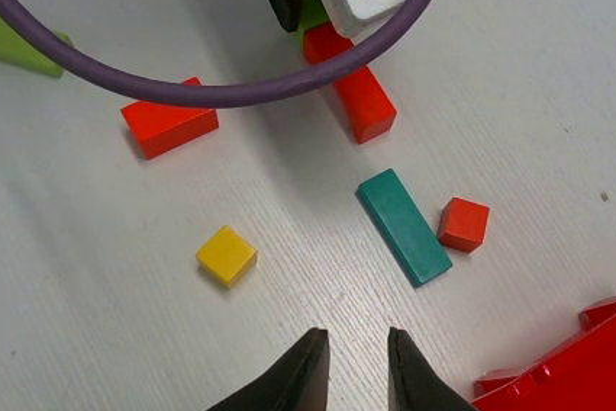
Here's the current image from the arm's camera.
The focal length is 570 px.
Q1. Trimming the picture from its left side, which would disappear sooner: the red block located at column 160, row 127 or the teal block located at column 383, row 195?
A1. the red block

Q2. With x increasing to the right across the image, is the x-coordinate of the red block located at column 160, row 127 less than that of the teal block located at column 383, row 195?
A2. yes

